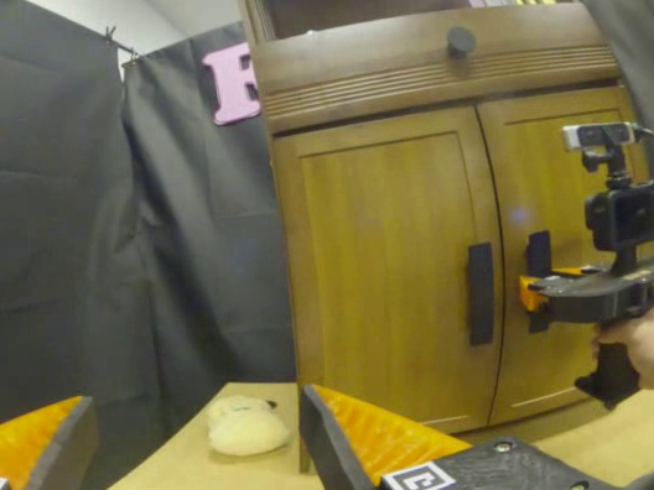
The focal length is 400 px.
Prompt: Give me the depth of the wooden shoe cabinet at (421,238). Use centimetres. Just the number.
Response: 49.0

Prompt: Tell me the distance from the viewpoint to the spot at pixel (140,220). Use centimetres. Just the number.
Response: 125.2

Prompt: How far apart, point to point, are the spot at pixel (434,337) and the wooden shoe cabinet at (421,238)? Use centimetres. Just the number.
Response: 14.4

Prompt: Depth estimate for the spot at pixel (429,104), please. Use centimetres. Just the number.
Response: 47.0

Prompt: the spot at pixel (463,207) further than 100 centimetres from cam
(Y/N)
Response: N

